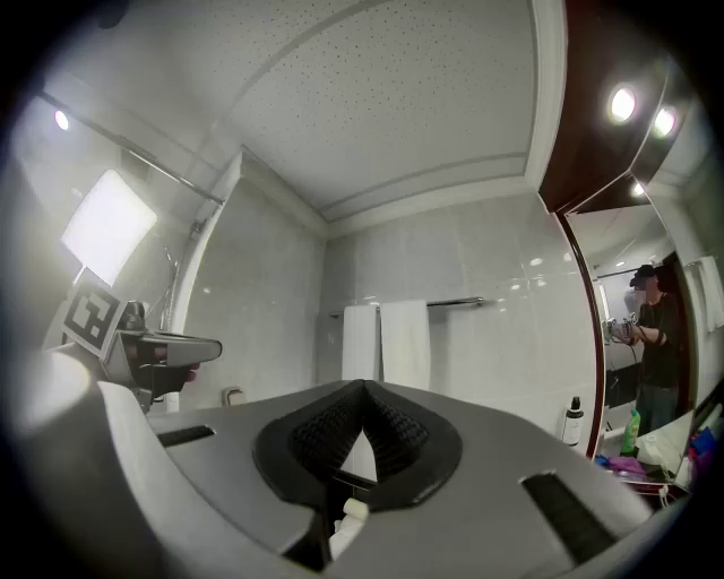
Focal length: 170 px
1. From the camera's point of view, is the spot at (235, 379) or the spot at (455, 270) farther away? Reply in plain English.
Of the two, the spot at (455, 270) and the spot at (235, 379), the farther is the spot at (455, 270).
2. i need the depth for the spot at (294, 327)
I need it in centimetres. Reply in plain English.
The distance from the camera to the spot at (294, 327) is 72.0 cm.
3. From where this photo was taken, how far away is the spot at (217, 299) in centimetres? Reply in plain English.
Measured from the camera, the spot at (217, 299) is 44.7 cm away.
